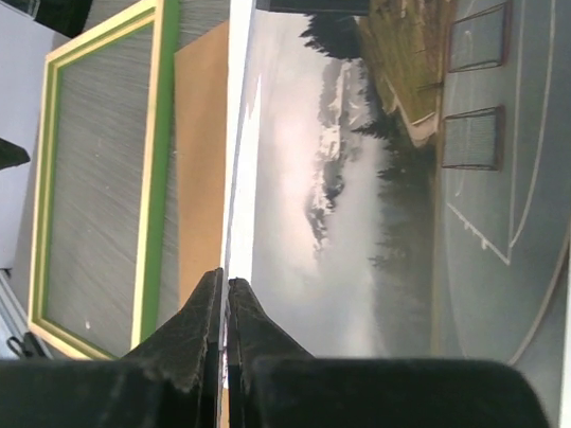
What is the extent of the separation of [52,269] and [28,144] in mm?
274

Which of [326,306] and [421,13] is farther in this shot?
[326,306]

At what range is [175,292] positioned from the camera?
456 millimetres

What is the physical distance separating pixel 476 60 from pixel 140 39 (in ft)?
1.308

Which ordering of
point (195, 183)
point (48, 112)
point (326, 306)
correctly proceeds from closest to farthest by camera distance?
point (326, 306) → point (195, 183) → point (48, 112)

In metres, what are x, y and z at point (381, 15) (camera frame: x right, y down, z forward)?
(0.063, -0.132, 0.317)

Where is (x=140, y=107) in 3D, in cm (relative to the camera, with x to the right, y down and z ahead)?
(-17.0, -12.5, 52.5)

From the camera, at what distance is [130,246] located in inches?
20.43

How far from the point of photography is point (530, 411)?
0.034 m

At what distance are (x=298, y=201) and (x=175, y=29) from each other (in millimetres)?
259

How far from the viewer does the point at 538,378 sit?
24.4 cm

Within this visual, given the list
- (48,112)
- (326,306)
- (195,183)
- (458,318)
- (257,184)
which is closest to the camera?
(458,318)

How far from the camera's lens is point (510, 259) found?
0.257 meters

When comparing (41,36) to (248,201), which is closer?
(248,201)

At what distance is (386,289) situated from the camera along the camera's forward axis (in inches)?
11.93

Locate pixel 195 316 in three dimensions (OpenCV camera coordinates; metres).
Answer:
(-0.021, 0.023, 0.102)

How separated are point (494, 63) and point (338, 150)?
10.9cm

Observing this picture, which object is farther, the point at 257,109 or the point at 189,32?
the point at 189,32

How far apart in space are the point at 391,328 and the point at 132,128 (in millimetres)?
383

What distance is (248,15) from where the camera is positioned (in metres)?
0.404

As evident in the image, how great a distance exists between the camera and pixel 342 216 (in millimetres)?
329

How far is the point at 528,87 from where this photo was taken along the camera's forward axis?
0.843 ft

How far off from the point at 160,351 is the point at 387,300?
0.241 meters
